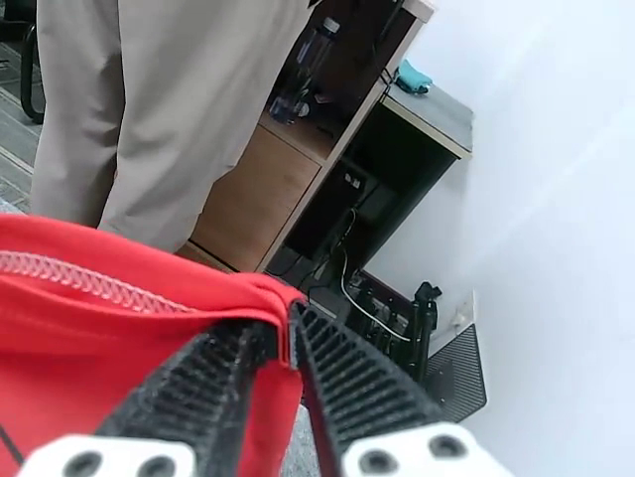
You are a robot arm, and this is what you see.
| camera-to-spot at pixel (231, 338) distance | 109 millimetres |
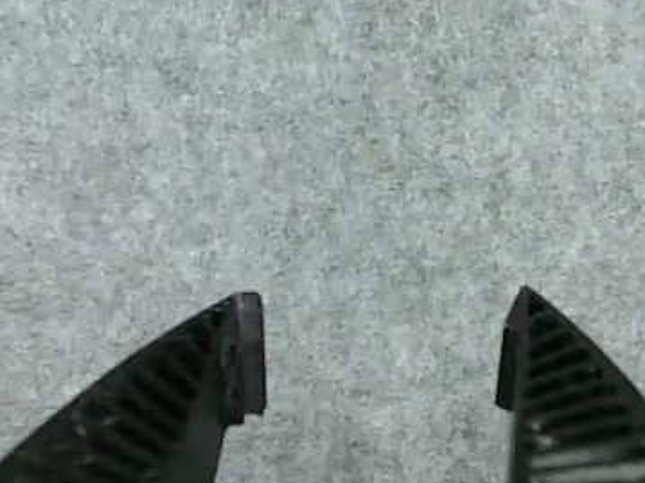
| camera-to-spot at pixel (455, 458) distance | 227 millimetres |
